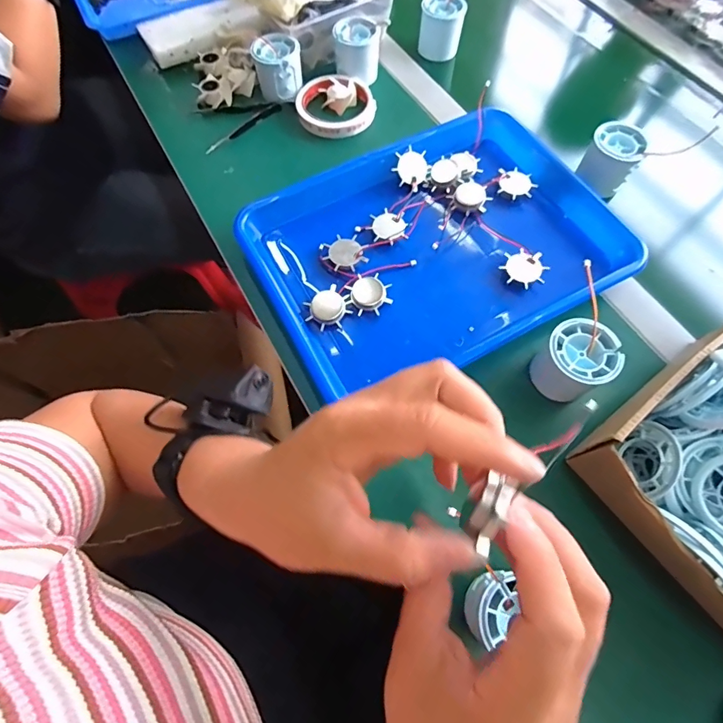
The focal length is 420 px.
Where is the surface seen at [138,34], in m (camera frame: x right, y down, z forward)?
(-0.292, -0.430, 0.545)

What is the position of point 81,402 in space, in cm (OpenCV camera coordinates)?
(-22.5, 3.3, 33.5)

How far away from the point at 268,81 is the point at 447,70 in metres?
0.255

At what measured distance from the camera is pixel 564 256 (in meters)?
0.411

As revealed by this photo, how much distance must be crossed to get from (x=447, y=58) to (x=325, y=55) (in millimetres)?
161

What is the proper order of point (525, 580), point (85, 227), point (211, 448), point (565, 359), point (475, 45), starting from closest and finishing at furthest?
point (525, 580) < point (211, 448) < point (565, 359) < point (85, 227) < point (475, 45)

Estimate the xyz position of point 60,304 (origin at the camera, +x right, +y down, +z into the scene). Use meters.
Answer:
(-0.853, -0.161, 1.179)

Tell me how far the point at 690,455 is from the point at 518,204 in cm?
28.6

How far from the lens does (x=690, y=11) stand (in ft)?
1.832

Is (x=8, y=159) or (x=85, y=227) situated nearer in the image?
(x=8, y=159)

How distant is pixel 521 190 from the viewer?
1.426 ft

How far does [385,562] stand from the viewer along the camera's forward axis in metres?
0.162

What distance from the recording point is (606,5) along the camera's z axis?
631 millimetres

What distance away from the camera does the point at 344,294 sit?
1.299ft

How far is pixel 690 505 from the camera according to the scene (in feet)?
0.906

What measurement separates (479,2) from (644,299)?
1919 mm

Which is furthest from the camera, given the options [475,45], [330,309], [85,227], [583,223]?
[475,45]

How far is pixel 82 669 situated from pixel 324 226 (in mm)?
388

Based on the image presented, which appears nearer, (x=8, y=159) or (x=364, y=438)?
(x=364, y=438)

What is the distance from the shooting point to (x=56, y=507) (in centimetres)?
23.4

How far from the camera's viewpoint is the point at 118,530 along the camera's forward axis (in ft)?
2.085

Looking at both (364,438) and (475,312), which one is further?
(475,312)

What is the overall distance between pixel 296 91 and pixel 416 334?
34.7 cm
